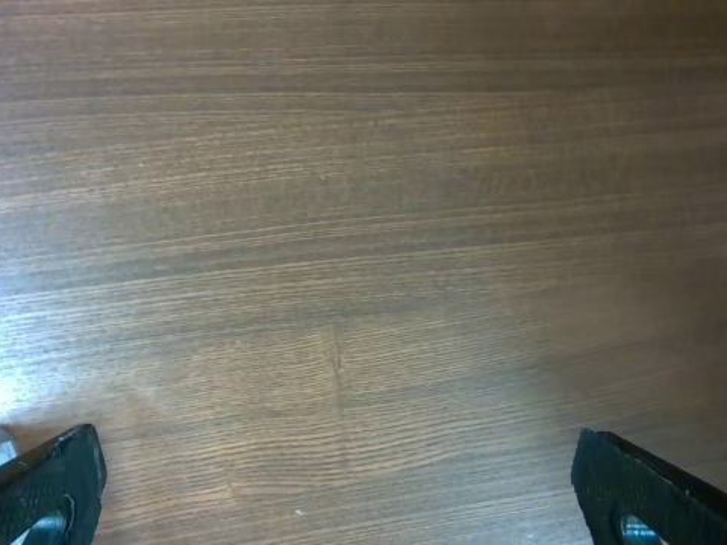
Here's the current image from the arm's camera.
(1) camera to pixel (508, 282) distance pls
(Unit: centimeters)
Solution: Around 35.6 centimeters.
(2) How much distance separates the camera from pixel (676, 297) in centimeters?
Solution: 37.4 centimeters.
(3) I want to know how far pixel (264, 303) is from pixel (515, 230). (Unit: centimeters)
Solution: 18.9 centimeters or so.
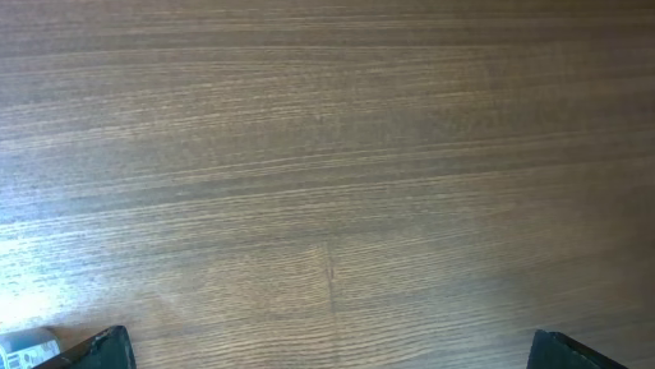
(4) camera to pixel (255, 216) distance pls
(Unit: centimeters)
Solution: Around 33.0 centimeters.
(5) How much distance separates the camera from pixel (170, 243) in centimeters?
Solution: 32.0 centimeters.
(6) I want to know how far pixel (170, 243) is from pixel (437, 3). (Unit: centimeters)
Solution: 31.6 centimeters or so.
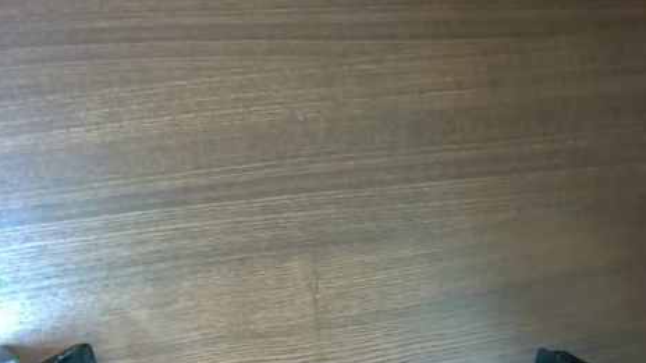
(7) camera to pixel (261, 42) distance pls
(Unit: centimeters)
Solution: Around 36.3 centimeters.
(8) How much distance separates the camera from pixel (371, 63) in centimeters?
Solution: 37.1 centimeters.
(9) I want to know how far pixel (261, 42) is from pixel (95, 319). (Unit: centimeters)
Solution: 23.8 centimeters or so.
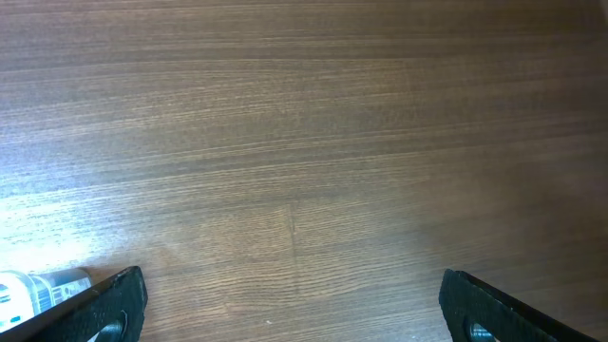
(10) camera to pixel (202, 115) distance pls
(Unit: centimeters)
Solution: Around 33.8 centimeters.
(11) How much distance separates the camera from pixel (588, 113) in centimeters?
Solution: 40.2 centimeters.
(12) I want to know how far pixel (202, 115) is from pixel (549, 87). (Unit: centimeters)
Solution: 44.3 centimeters or so.
